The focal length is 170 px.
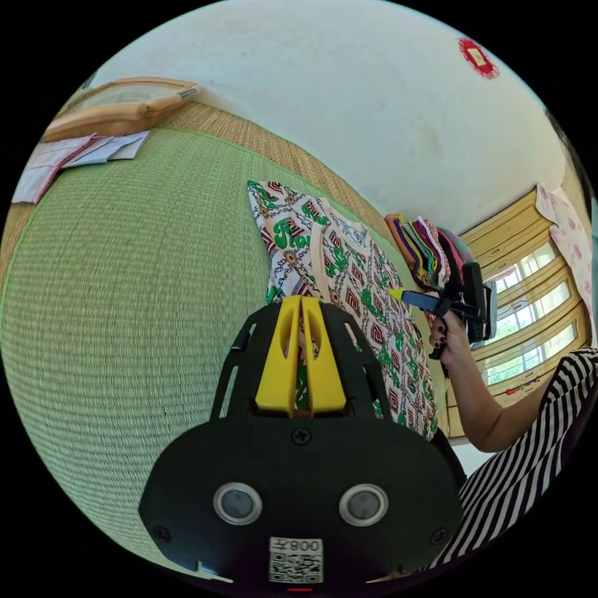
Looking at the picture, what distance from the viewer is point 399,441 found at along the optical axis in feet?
0.14

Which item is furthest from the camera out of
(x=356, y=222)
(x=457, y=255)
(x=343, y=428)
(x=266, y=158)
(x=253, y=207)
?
(x=457, y=255)

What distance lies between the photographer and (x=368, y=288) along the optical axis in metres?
0.49

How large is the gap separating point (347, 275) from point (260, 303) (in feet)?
0.87

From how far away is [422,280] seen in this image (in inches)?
42.57

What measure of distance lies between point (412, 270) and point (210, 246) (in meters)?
1.26

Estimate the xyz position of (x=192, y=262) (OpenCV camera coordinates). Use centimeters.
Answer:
(-14.2, -5.3, 19.4)

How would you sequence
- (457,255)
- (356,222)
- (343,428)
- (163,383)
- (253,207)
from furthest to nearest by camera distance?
(457,255) > (356,222) > (253,207) > (163,383) > (343,428)

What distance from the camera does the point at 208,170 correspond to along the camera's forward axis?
0.26 meters

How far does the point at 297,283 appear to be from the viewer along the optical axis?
0.29 m

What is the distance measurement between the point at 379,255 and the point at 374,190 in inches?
24.18

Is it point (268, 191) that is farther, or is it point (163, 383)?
point (268, 191)

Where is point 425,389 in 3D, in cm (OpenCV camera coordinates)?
(47.6, 33.0, 53.0)

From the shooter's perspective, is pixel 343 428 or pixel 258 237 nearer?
pixel 343 428

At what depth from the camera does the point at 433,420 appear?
18.88 inches

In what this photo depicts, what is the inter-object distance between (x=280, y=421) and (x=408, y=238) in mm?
1355

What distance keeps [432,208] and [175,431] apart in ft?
5.98

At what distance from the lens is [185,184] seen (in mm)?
217

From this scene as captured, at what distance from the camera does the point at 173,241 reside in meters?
0.18

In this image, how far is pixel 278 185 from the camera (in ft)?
1.24

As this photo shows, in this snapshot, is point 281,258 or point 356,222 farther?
point 356,222

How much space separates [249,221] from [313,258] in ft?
0.49

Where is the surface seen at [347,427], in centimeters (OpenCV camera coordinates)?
(1.5, 4.1, 4.9)
